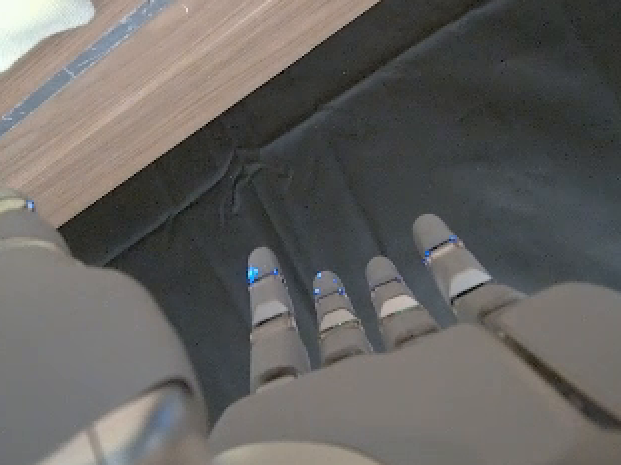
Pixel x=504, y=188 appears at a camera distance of 20.5 inches.
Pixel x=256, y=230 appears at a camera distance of 22.6 inches.
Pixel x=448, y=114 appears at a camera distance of 21.0 inches.
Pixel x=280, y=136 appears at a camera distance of 22.4 inches.
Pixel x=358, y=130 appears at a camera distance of 21.7 inches.
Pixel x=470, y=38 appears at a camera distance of 20.9 inches.
